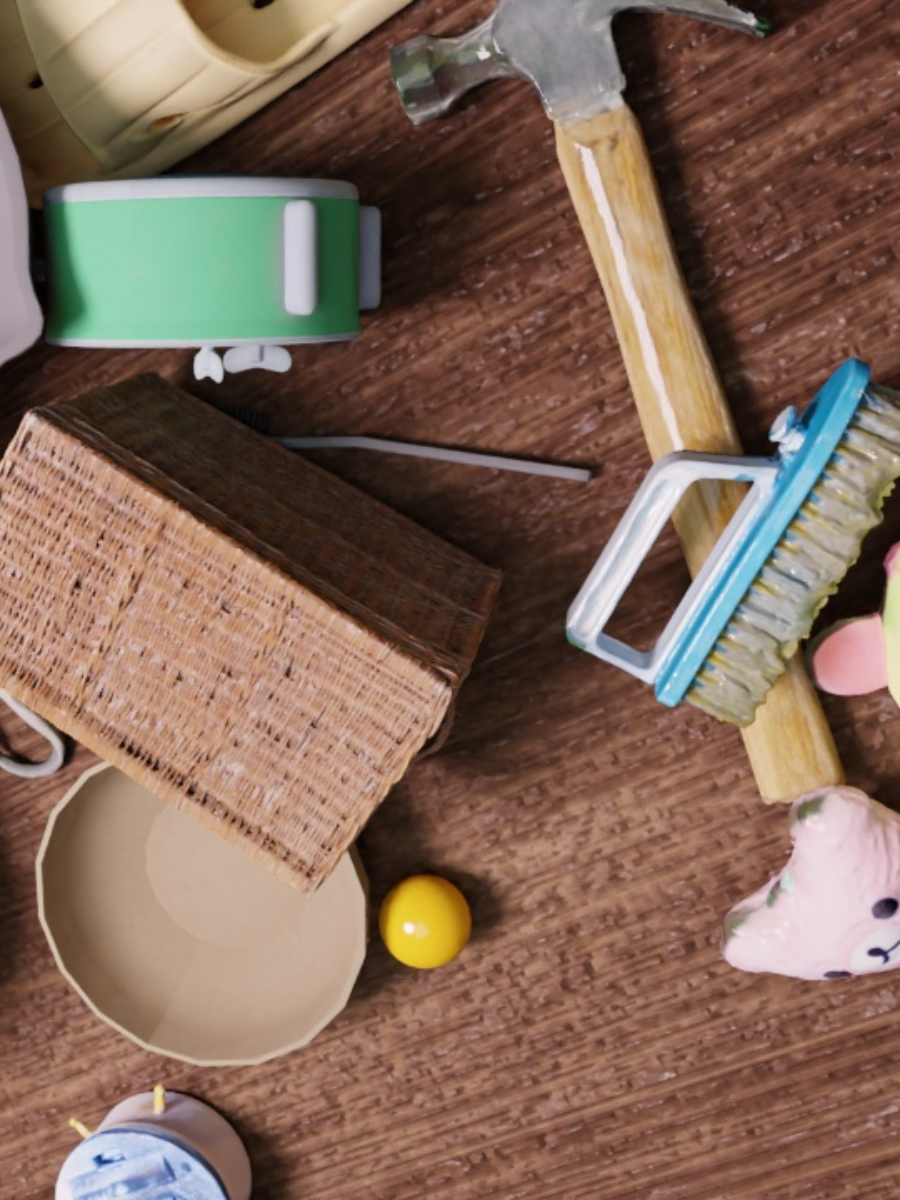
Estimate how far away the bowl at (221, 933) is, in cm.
68.8
